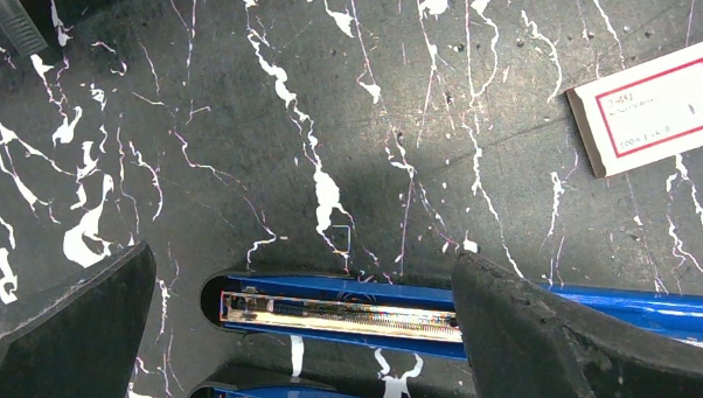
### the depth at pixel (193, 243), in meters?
Roughly 0.242 m from the viewpoint.

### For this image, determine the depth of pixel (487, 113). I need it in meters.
0.225 m from the camera.

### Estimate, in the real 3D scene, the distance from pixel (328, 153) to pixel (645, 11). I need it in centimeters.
Straight line: 14.4 cm.

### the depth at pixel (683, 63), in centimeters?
About 20.6 cm from the camera.

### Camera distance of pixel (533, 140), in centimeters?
That's 22.5 cm.

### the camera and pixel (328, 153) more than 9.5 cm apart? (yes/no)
yes

